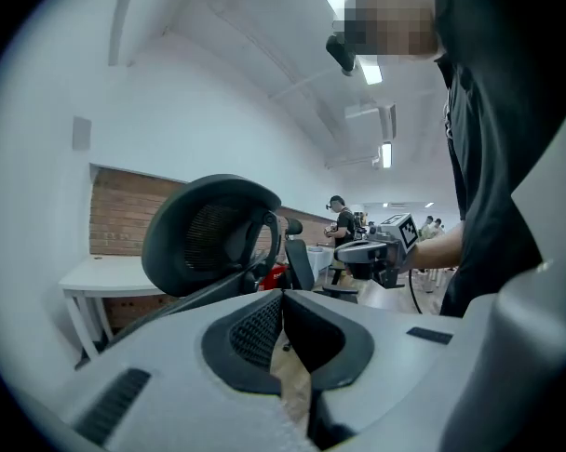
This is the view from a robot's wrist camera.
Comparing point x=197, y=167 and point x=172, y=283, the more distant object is point x=197, y=167.
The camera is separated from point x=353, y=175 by 444 centimeters.
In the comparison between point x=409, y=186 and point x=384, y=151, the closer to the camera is point x=384, y=151.
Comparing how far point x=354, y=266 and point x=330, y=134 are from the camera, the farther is point x=330, y=134.
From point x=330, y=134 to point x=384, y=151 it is 128 centimeters.
